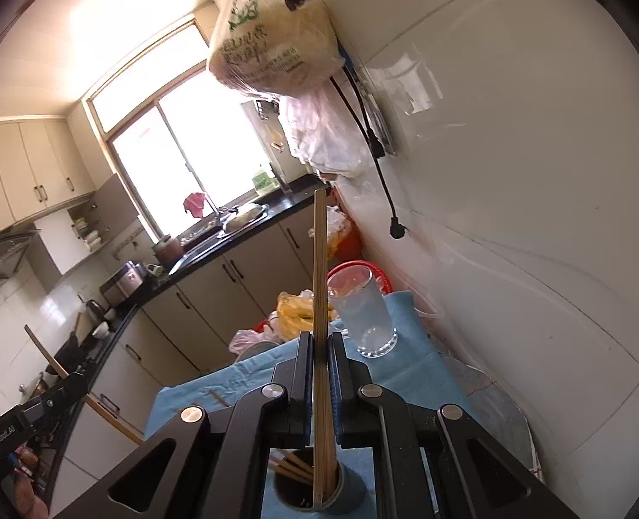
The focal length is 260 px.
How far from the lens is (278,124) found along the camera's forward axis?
1.546 meters

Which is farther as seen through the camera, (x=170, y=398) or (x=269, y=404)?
(x=170, y=398)

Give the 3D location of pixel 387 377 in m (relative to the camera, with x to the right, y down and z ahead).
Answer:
(0.112, 0.192, 0.386)

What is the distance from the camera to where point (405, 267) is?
0.773m

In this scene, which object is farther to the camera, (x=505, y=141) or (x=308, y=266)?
(x=308, y=266)

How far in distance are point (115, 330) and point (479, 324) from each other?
171.0cm

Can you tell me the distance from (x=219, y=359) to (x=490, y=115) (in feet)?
6.382

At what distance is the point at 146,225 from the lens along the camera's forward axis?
1.774 m

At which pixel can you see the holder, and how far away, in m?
[350, 494], 0.201 m

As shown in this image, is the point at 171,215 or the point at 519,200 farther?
the point at 171,215

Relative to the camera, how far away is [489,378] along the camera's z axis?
42.6 cm

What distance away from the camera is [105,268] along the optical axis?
176.1cm

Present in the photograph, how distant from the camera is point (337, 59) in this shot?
1.094 feet

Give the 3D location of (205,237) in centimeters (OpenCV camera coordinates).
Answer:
(-87.3, -17.8, 185.4)

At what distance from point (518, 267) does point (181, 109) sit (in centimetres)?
219.0

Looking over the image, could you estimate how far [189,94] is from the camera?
1.528 m

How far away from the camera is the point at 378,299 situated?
0.398 m

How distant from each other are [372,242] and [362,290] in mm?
717
